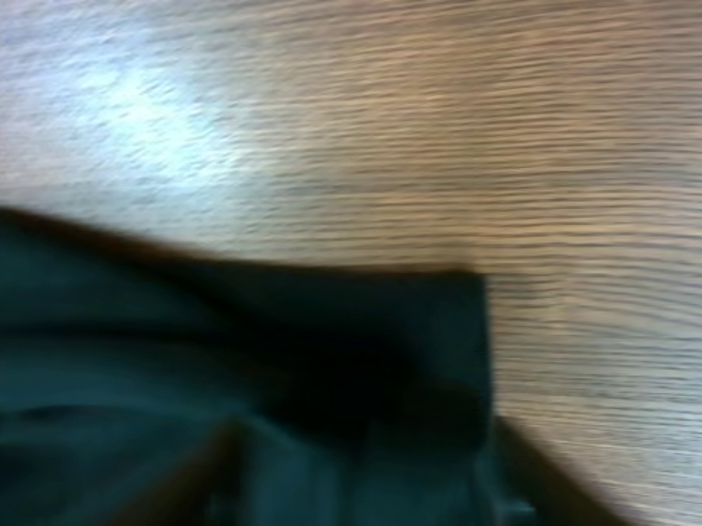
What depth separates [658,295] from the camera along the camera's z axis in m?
0.14

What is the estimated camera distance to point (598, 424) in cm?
16.1

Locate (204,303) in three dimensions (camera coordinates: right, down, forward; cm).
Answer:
(-5.6, 1.5, 18.5)

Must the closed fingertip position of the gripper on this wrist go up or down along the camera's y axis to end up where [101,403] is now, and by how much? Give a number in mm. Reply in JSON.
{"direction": "down", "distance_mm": 23}

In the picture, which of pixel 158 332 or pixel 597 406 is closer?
pixel 597 406

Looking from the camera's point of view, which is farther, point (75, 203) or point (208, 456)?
point (75, 203)

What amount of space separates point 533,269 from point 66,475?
0.22 metres

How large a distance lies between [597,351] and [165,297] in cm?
15.8

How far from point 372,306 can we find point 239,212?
0.06m

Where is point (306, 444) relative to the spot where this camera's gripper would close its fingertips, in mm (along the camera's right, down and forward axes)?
(-22, 36, 90)

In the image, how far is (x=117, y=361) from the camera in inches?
7.49

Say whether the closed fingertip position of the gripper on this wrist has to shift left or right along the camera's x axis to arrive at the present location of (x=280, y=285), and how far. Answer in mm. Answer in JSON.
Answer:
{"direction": "left", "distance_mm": 31}

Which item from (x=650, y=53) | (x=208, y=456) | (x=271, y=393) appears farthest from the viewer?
(x=271, y=393)

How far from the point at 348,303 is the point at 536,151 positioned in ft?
0.27

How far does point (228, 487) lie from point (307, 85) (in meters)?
0.12

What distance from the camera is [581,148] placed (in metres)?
0.14

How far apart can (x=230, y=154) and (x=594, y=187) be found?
0.12 metres

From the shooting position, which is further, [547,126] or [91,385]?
[91,385]

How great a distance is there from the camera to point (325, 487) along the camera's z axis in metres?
0.19

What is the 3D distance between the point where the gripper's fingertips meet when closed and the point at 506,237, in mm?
86

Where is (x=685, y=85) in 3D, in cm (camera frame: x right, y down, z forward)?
(9.5, -5.1, 12.9)

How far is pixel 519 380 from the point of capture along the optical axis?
164mm

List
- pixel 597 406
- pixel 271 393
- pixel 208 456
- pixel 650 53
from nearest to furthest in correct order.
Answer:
pixel 208 456 → pixel 650 53 → pixel 597 406 → pixel 271 393

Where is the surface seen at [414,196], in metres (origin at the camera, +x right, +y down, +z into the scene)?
(0.021, -0.022, 0.157)

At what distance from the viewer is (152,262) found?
0.19 meters

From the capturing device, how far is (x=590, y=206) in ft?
0.47

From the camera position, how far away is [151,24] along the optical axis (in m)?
0.16
